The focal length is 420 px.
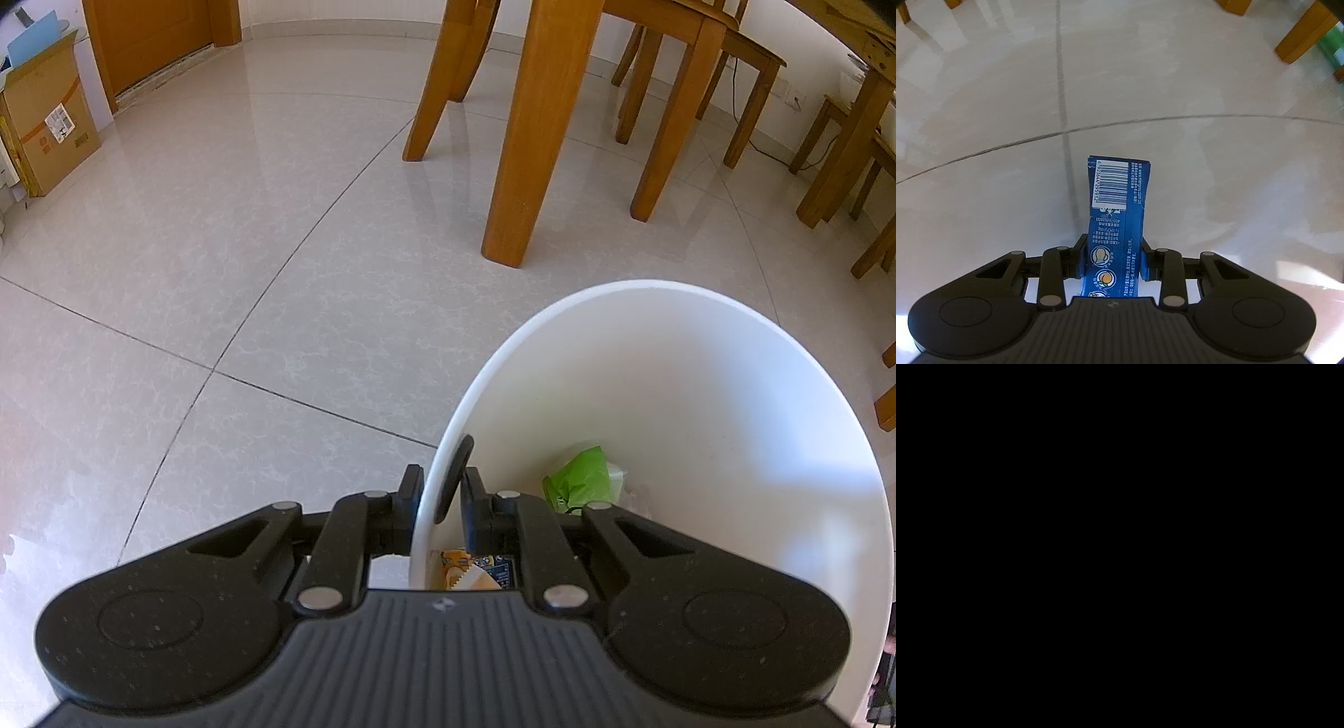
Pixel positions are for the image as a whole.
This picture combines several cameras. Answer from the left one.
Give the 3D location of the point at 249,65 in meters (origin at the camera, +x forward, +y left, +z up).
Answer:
(0.982, 0.643, 1.060)

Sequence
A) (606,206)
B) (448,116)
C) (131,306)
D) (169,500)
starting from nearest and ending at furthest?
(169,500) → (131,306) → (606,206) → (448,116)

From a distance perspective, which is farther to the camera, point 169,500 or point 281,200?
point 281,200

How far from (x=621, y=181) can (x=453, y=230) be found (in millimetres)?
408

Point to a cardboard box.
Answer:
(47, 130)

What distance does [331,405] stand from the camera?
0.409 m

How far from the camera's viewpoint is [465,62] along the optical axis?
74.8cm

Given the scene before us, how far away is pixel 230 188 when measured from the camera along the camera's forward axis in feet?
1.930

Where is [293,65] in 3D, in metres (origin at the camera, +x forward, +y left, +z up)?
(0.957, 0.459, 0.982)

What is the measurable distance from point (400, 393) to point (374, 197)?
1.120 feet

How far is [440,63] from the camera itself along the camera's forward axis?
50.4 centimetres

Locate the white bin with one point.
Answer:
(701,393)

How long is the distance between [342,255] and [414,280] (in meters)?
0.106

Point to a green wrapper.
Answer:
(580, 477)

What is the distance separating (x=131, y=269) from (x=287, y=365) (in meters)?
0.343

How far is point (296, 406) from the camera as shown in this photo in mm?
404

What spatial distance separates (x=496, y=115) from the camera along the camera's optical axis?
2.610 ft

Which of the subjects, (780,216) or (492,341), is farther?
(780,216)

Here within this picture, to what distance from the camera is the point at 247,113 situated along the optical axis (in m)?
0.754

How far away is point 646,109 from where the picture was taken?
3.281 feet
